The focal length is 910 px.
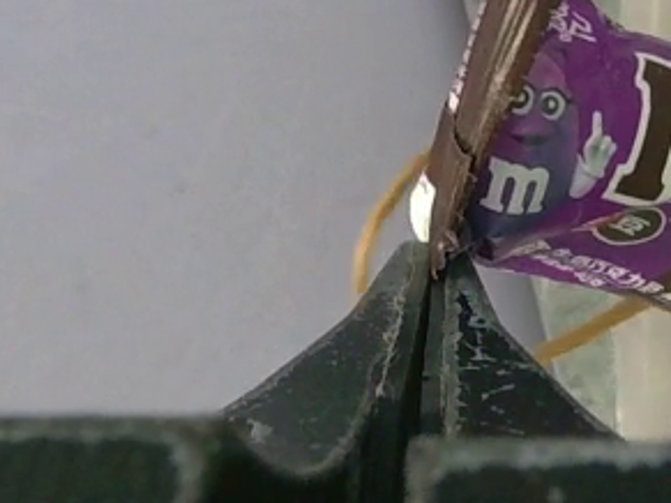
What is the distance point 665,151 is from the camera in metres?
0.14

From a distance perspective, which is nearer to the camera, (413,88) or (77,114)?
(77,114)

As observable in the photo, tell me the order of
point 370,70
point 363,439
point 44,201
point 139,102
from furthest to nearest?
point 370,70 → point 139,102 → point 44,201 → point 363,439

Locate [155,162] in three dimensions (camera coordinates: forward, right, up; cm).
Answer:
(44.9, -8.5, 4.3)

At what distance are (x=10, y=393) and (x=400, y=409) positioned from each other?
13.70 inches

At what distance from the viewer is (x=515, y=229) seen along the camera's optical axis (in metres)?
0.14

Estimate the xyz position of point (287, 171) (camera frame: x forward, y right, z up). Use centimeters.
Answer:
(48.8, -2.5, 4.3)

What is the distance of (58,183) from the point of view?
0.42 metres

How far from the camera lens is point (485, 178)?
133 mm

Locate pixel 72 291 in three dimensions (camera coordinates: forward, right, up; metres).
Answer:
(0.418, -0.113, -0.016)

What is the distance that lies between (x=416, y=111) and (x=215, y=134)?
135 millimetres

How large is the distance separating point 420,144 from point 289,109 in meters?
0.09

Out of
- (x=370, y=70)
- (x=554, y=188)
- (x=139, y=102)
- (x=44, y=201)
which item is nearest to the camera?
(x=554, y=188)

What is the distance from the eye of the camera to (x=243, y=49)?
1.593 ft

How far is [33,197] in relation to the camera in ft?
1.36

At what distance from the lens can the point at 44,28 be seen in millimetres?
429

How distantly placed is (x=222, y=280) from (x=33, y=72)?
0.13 m

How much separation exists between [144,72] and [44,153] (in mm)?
64

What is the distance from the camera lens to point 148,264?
439 mm

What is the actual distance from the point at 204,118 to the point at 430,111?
0.496ft

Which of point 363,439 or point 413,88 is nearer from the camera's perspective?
point 363,439

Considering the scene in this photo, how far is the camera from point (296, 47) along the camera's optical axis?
0.51m

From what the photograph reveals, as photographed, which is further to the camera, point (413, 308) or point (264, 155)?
point (264, 155)
